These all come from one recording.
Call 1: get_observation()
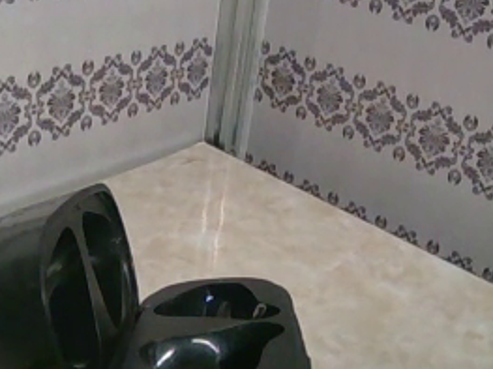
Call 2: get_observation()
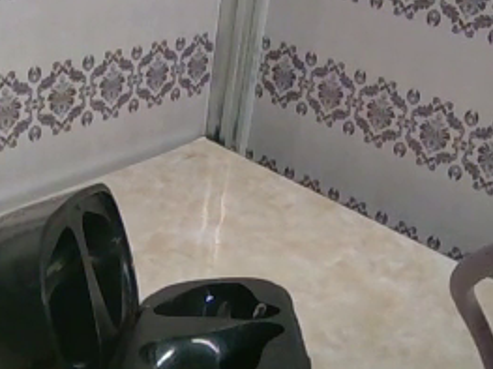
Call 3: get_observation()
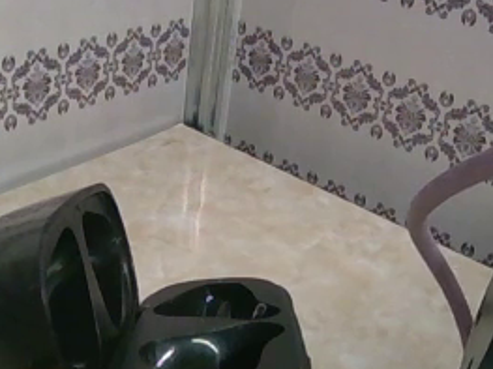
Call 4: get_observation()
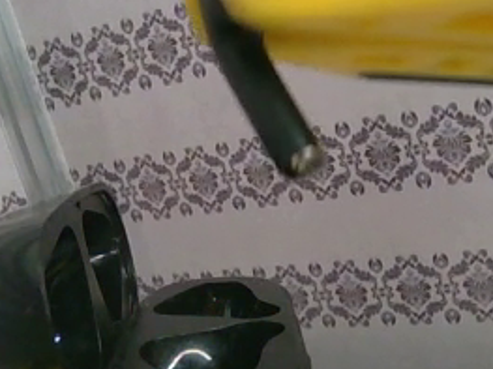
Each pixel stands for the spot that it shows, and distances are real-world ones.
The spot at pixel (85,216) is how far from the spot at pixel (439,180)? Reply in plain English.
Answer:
approx 569 mm
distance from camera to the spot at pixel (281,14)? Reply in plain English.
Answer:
Roughly 78 mm from the viewpoint.
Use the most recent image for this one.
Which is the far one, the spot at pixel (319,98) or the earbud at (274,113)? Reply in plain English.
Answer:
Looks like the spot at pixel (319,98).
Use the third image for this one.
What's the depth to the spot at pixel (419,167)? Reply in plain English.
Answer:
717 mm or so.
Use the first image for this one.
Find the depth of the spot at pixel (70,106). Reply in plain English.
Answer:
The camera is 677 mm from the spot at pixel (70,106).
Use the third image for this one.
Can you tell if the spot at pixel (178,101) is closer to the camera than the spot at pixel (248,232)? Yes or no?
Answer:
No.
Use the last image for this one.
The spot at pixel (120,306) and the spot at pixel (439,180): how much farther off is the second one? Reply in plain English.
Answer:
Approximately 537 mm.
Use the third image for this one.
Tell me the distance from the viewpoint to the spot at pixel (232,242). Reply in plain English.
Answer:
Maybe 606 mm.
